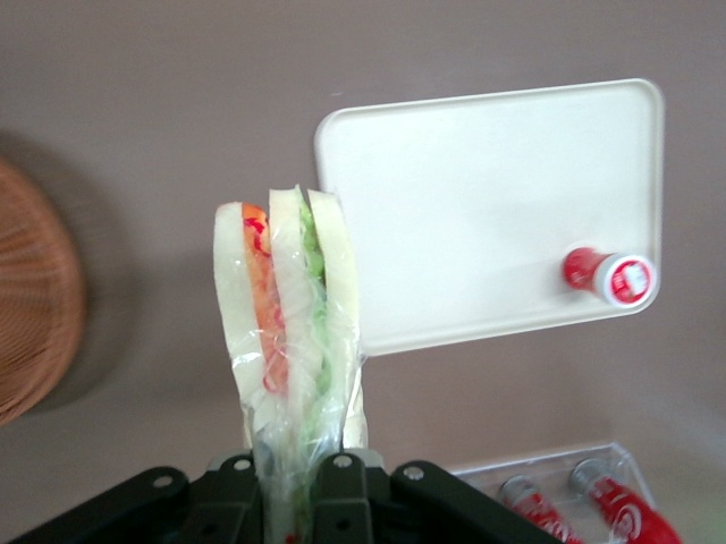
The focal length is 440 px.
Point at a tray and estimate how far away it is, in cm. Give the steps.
Position in the image: (475, 203)
Endpoints: (485, 94), (515, 333)
Apparent size = √((515 − 485)² + (333 − 94)²) = 241 px
Actual size ≈ 27.0 cm
Distance from the camera = focal length × actual size / apparent size = 440 × 27.0 / 241 = 49.3 cm
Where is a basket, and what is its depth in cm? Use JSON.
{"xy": [34, 306], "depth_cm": 43.7}
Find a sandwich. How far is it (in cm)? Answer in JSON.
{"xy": [290, 328], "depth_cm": 14.0}
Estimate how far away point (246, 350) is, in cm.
13.7
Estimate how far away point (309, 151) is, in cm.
45.6
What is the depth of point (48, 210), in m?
0.412
